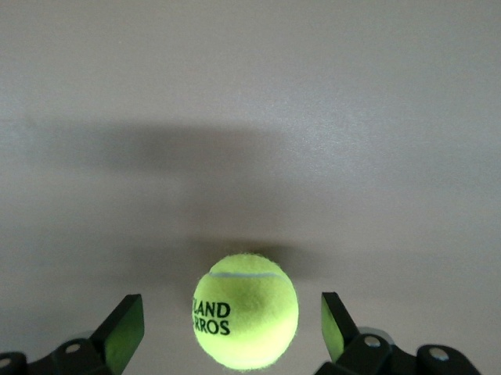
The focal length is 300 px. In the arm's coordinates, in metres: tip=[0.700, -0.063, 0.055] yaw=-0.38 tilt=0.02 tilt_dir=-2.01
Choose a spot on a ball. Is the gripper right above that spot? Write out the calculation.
Ball: at (246, 311)
Where the gripper would land: (232, 298)
Error right in the image ≈ 0.008 m
Error up in the image ≈ -0.006 m
Image right, in the arm's axes = (cos(yaw), sin(yaw)) = (cos(-0.38), sin(-0.38)) = (0.929, -0.371)
Image up, in the arm's axes = (-sin(yaw), cos(yaw)) = (0.371, 0.929)
Move = error right * image right + error up * image up = 0.008 * (0.929, -0.371) + (-0.006) * (0.371, 0.929) = (0.005, -0.009) m
Goal = tip + move = (0.700, -0.063) + (0.005, -0.009) = (0.705, -0.072) m
Length of the move = sqrt(0.005^2 + (-0.009)^2) = 0.010 m
Lined up (within 0.02 m)? 0.010 < 0.02, so yes
